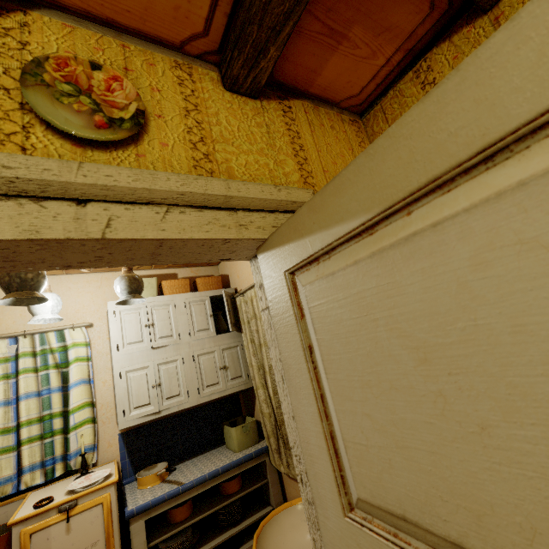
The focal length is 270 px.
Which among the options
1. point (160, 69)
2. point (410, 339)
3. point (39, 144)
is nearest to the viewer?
point (410, 339)

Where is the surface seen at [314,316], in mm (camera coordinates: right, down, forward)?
(113, 118, 776)

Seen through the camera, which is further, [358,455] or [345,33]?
[345,33]

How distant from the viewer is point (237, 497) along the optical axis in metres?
2.47

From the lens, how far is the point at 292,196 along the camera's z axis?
3.36 ft

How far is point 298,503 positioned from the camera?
2129 millimetres

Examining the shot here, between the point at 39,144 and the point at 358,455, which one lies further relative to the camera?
the point at 39,144

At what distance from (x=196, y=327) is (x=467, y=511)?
8.81 ft

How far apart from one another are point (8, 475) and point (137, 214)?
9.50 ft

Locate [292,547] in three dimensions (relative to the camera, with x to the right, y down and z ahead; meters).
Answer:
(0.12, 1.89, 1.90)

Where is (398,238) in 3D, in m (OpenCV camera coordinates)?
(0.25, -0.07, 0.55)

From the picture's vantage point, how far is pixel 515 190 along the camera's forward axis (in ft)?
1.27

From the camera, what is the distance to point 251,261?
1.14m

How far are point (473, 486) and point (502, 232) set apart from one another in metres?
0.42

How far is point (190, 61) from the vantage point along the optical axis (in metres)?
1.09

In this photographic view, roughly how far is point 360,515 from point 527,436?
1.70 feet

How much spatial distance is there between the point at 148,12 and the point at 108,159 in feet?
1.87

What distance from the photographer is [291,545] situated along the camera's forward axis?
1.91 metres

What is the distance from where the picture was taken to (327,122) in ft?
4.70

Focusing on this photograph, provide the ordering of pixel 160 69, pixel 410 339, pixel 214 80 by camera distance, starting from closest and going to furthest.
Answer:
pixel 410 339, pixel 160 69, pixel 214 80

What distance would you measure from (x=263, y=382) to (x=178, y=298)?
1.23m

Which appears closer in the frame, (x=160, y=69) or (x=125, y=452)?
(x=160, y=69)

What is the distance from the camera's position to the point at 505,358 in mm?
410
